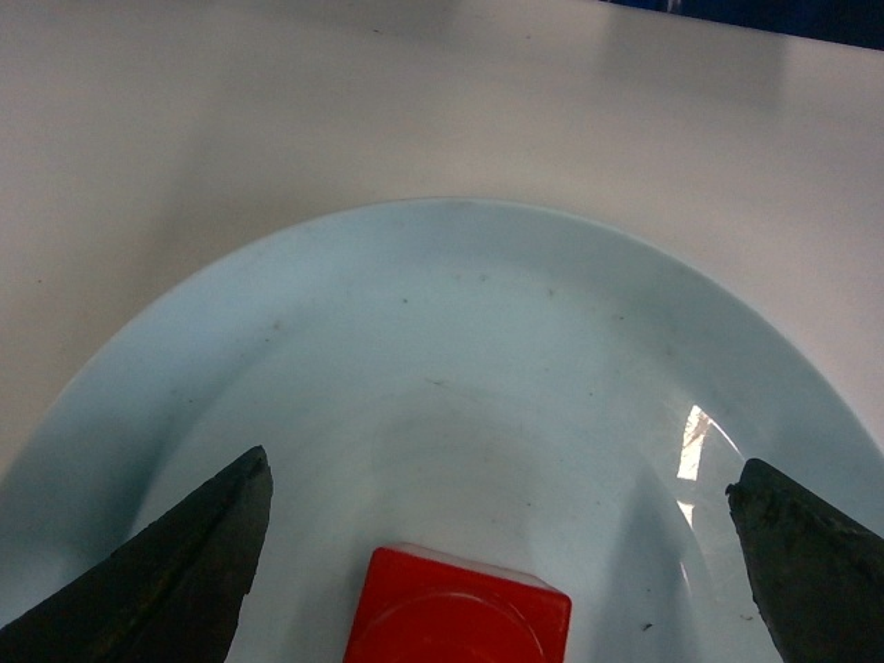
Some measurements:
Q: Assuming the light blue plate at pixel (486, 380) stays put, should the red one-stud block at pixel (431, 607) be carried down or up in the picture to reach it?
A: Up.
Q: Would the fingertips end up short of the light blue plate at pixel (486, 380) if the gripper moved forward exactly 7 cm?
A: No.
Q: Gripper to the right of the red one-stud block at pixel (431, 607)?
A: Yes.
